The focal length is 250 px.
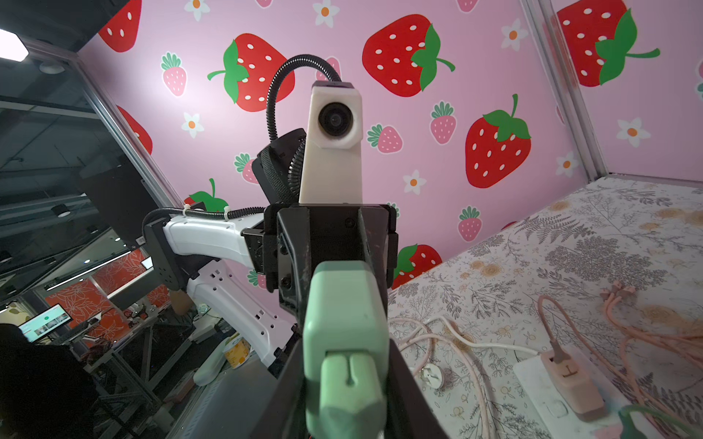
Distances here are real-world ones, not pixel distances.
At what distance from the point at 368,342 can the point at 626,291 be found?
47.8cm

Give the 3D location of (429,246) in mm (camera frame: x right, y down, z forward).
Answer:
(239, 89, 719)

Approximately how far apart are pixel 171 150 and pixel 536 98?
0.976 metres

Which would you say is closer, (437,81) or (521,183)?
(437,81)

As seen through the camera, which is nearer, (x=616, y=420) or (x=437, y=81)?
(x=616, y=420)

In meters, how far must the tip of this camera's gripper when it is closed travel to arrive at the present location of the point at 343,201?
0.102

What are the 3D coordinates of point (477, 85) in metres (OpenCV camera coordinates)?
(0.326, -0.302, 0.615)

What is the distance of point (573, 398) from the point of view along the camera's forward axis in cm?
23.7

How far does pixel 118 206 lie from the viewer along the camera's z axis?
0.745 meters

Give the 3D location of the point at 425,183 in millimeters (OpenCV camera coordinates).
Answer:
(216, -78, 678)

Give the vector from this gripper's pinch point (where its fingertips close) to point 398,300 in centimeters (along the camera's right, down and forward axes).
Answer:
(13.2, 15.7, 53.3)

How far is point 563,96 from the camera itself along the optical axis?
23.47 inches

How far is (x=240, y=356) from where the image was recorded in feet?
2.621

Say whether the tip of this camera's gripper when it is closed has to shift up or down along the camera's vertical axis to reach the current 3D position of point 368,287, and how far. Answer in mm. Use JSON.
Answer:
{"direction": "up", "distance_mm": 28}

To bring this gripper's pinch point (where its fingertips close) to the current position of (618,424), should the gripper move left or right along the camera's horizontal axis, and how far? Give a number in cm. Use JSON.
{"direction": "right", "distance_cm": 25.6}

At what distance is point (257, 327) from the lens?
1.363ft

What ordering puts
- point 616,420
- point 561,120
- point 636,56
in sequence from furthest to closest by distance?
point 561,120 > point 636,56 > point 616,420

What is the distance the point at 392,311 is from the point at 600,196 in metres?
0.519

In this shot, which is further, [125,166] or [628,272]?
[125,166]

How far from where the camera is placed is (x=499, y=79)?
61.1 centimetres

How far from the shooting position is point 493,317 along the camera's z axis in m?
0.435

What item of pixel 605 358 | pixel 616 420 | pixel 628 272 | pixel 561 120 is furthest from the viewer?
pixel 561 120

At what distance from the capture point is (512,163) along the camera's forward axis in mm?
655

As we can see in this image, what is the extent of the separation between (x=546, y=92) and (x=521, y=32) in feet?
0.485

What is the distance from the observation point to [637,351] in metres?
0.291

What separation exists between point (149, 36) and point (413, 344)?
92.3 centimetres

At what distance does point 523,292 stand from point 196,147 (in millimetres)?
829
